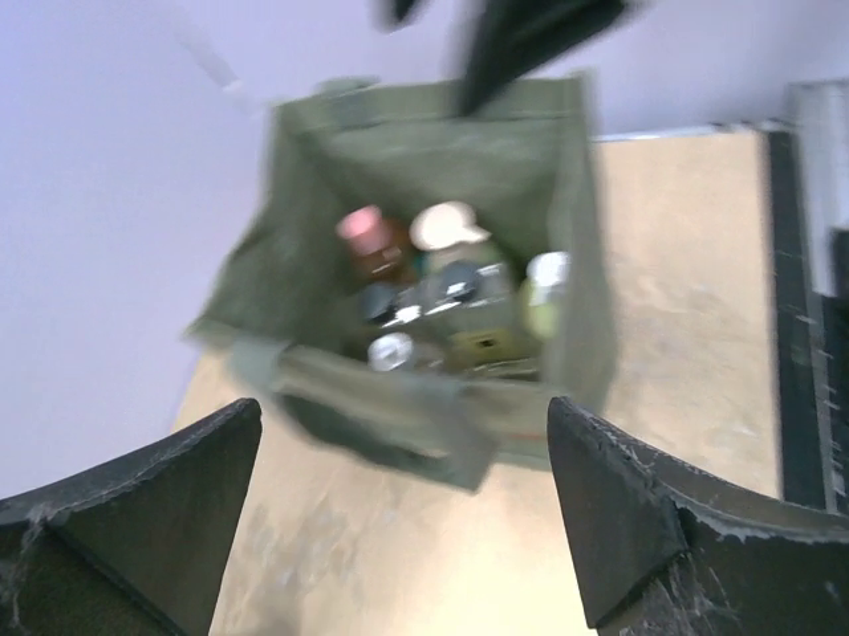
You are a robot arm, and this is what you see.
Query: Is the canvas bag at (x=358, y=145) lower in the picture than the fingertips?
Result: No.
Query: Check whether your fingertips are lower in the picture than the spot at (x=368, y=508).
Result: No.
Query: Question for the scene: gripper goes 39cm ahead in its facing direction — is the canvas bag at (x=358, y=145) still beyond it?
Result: no
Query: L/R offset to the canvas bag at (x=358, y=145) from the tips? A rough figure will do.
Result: Roughly 0.05m to the left.
